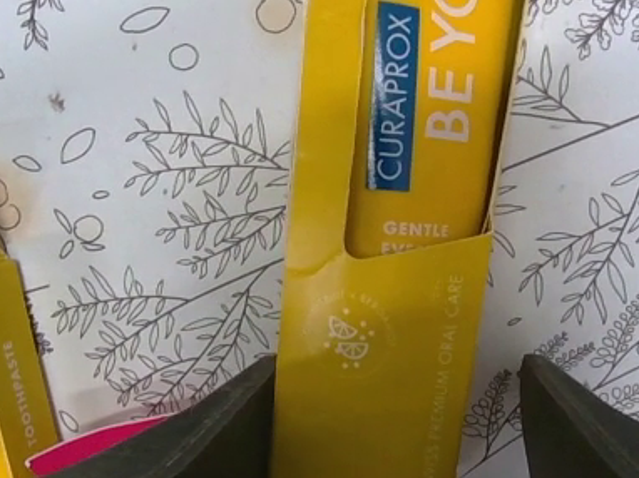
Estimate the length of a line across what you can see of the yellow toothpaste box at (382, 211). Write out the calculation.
True size ~ 3.5 cm
Endpoints: (290, 204), (488, 220)
Apparent size = sqrt((488 - 290)**2 + (220 - 204)**2) = 199 px
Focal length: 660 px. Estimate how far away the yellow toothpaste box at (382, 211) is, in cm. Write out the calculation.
Distance from the camera = focal length * true size / apparent size = 660 * 3.5 / 199 = 11.6 cm
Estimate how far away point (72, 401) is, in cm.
16.0
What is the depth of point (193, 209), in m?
0.15
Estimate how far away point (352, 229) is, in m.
0.11
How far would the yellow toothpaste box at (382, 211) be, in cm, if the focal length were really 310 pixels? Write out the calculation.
Distance from the camera = focal length * true size / apparent size = 310 * 3.5 / 199 = 5.5 cm
